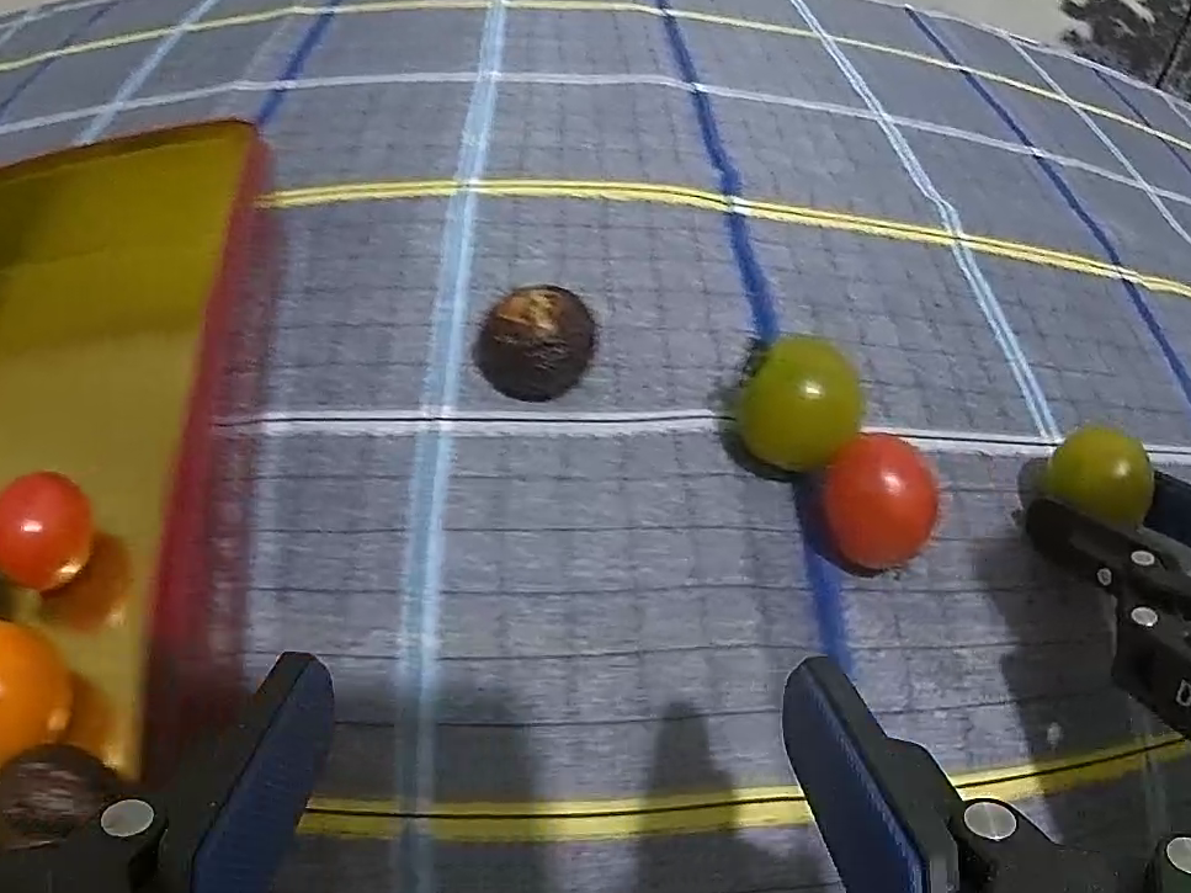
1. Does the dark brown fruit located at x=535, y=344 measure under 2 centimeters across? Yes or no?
no
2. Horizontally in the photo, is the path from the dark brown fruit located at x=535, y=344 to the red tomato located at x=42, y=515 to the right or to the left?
left
